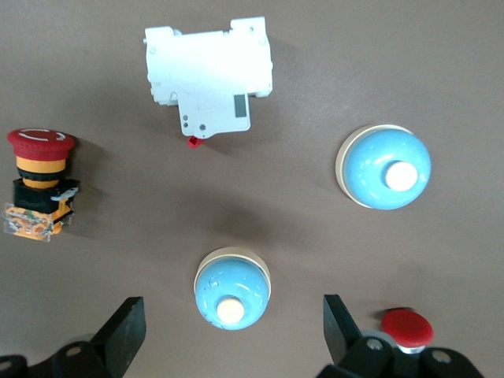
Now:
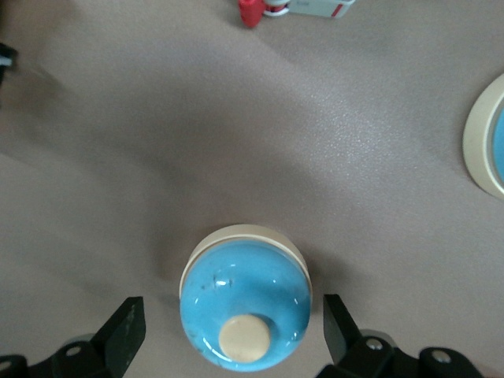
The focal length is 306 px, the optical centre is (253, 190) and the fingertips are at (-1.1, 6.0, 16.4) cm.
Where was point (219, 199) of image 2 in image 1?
[206, 237]
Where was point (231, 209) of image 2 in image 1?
[215, 241]
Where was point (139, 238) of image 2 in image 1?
[165, 268]
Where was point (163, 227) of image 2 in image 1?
[178, 259]
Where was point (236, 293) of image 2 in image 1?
[222, 288]
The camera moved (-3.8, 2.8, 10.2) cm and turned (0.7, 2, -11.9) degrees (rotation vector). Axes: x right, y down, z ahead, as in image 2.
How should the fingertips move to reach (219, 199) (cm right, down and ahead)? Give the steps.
In image 1: (206, 237)
Lens distortion: small
With the camera's turn undone = (206, 237) rotated by (-0.7, -2, 11.9) degrees = (186, 229)
Parallax in x = 186 − 219 = -33 px
Pixels from centre = 186 − 253 = -67 px
Depth = (focal length × move right − pixels from centre × move ahead) / parallax = (306 × (-3.8) − (-67) × 10.2) / (-33) = (-1162.8 − (-683.4)) / (-33) = -479.4 / (-33) = 14.5 cm
Right of the camera = (x − centre x) × depth / focal length = (219 − 253) × 14.5 / 306 = -1.6 cm
Down from the camera = (y − centre y) × depth / focal length = (199 − 190) × 14.5 / 306 = 0.4 cm
From the fingertips = (right, down, depth) − fingertips = (-1.6, 0.4, 14.5) − (-1.1, 6.0, 16.4) = (-0.5, -5.6, -1.9) cm
Is that point where the fingertips would close? no
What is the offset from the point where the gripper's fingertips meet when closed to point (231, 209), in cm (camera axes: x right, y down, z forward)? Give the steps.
In image 1: (215, 241)
Lens distortion: small
With the camera's turn undone = (215, 241) rotated by (-0.7, -2, 11.9) degrees = (194, 235)
Parallax in x = 194 − 231 = -37 px
Pixels from centre = 194 − 253 = -59 px
Depth = (focal length × move right − pixels from centre × move ahead) / parallax = (306 × (-3.8) − (-59) × 10.2) / (-37) = (-1162.8 − (-601.8)) / (-37) = -561 / (-37) = 15.2 cm
Right of the camera = (x − centre x) × depth / focal length = (231 − 253) × 15.2 / 306 = -1.1 cm
Down from the camera = (y − centre y) × depth / focal length = (209 − 190) × 15.2 / 306 = 0.9 cm
From the fingertips = (right, down, depth) − fingertips = (-1.1, 0.9, 15.2) − (-1.1, 6.0, 16.4) = (0.0, -5.1, -1.2) cm
Is that point where the fingertips would close? no
